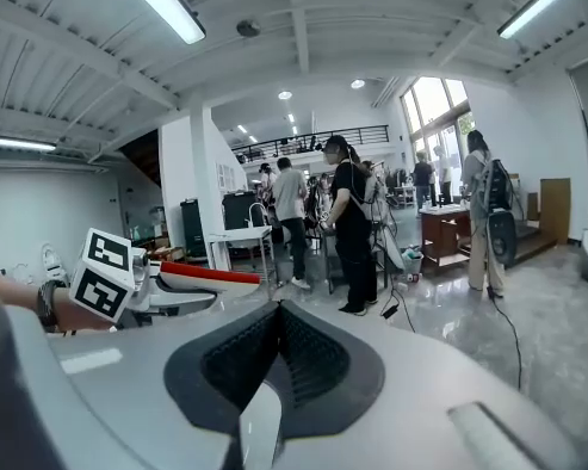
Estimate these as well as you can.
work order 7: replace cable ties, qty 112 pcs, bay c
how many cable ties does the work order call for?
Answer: it calls for 112 pcs of cable ties.
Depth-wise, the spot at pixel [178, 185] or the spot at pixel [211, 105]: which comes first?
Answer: the spot at pixel [211, 105]
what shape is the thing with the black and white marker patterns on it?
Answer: a cube
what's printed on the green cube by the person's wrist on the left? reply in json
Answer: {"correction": "the cube is white, not green", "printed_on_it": "black square marker patterns"}
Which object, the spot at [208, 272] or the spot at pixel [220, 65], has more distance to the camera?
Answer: the spot at pixel [220, 65]
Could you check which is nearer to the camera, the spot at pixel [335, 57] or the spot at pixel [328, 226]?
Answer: the spot at pixel [328, 226]
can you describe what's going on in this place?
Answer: it's a bright indoor workspace with white walls, a shiny grey floor and tall windows at the back. several people are standing around tables, some wearing backpack-like gear with cables trailing on the floor. a dark gripper is in the foreground, with someone's arm off to the left.
